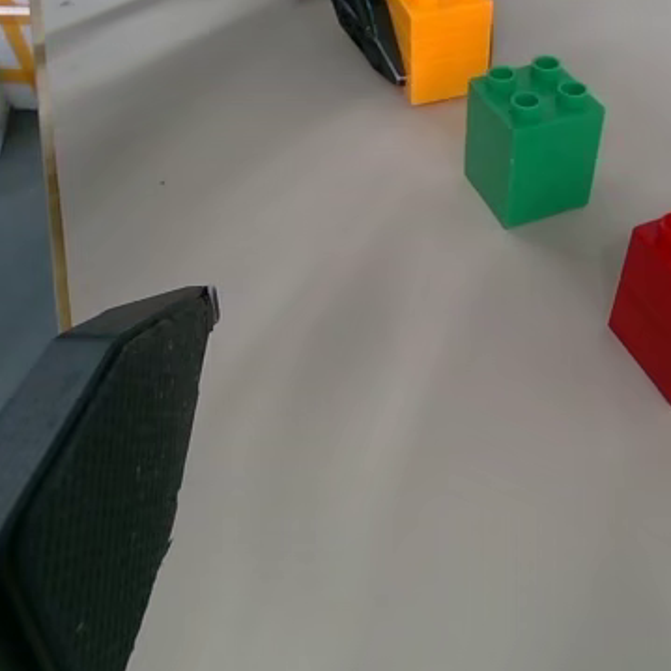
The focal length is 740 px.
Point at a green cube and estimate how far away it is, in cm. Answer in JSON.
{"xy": [533, 131], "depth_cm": 21.4}
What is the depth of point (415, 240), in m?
0.233
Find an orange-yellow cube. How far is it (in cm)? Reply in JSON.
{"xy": [442, 10], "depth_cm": 26.4}
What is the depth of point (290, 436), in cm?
18.3
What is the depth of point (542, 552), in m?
0.162
